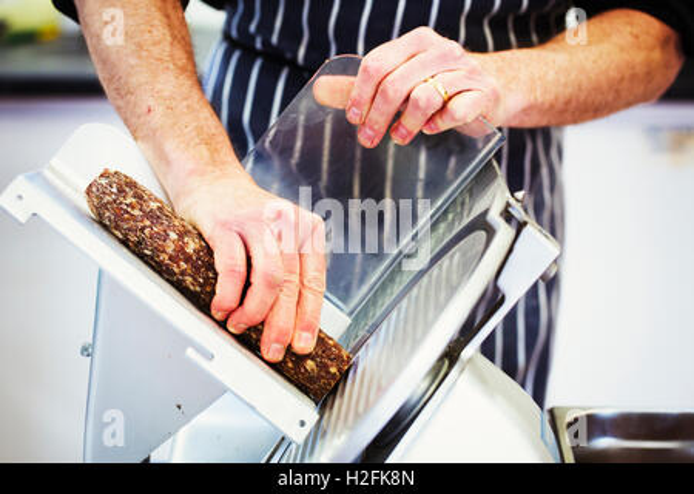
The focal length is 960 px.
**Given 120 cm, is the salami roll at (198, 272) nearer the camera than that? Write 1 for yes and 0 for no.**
1

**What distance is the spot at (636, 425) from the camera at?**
The range from the camera to the spot at (636, 425) is 81 cm.

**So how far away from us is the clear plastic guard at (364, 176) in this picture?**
Looking through the camera, the clear plastic guard at (364, 176) is about 93 cm away.

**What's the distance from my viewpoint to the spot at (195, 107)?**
From the lens, the spot at (195, 107) is about 95 cm away.

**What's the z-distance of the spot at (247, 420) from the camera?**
The camera is separated from the spot at (247, 420) by 85 cm.

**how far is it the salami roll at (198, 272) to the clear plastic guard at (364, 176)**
Taking depth into account, the salami roll at (198, 272) and the clear plastic guard at (364, 176) are 23 cm apart.

